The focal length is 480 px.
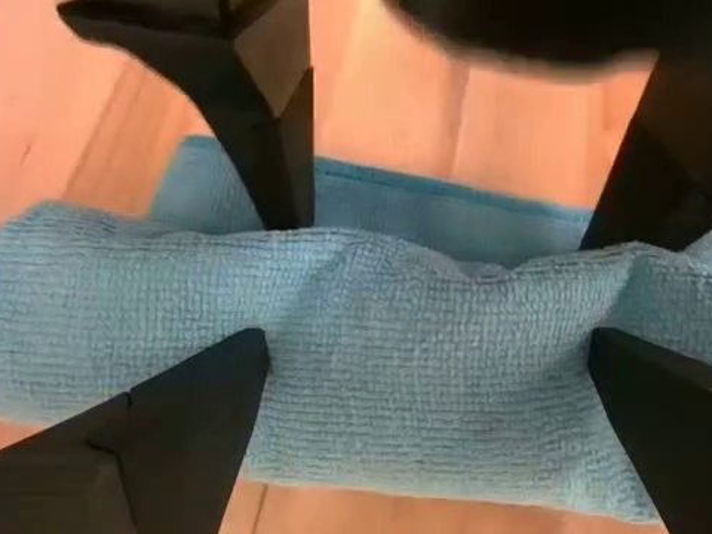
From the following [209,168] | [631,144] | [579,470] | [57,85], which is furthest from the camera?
[57,85]

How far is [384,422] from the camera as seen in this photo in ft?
0.323

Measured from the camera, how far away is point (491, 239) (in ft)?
0.468

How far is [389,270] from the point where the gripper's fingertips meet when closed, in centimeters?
2.3

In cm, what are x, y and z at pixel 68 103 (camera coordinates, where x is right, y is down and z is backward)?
(-10.1, -5.8, -18.0)

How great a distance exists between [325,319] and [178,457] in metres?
0.040

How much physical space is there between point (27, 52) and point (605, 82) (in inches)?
8.48

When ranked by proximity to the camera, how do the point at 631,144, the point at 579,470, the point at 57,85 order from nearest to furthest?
the point at 579,470 < the point at 631,144 < the point at 57,85

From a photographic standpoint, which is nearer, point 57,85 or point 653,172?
point 653,172

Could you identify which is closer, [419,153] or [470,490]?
[470,490]

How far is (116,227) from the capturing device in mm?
116

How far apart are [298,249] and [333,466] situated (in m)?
0.046

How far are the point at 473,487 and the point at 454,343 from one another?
0.098 ft

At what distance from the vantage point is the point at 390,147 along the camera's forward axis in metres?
0.164

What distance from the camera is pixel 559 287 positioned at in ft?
0.319

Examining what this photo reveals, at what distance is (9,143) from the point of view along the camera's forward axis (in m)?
0.174

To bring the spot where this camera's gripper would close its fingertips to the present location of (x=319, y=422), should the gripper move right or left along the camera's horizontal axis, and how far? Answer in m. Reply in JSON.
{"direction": "left", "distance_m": 0.028}

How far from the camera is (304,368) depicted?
101 mm

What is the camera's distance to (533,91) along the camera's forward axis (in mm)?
169

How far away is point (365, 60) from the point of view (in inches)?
7.06

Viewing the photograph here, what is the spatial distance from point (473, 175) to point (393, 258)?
0.223 feet

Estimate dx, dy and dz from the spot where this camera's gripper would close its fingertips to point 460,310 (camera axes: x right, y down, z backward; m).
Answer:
(0.001, -0.010, 0.009)

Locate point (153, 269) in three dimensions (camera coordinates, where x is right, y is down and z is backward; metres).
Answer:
(-0.043, 0.000, -0.107)

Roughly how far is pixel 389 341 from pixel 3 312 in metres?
0.079

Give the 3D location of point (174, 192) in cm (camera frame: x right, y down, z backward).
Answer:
(-5.4, -2.2, -14.9)

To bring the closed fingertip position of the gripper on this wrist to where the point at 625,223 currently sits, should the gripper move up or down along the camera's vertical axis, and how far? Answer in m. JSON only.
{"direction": "up", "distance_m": 0.030}
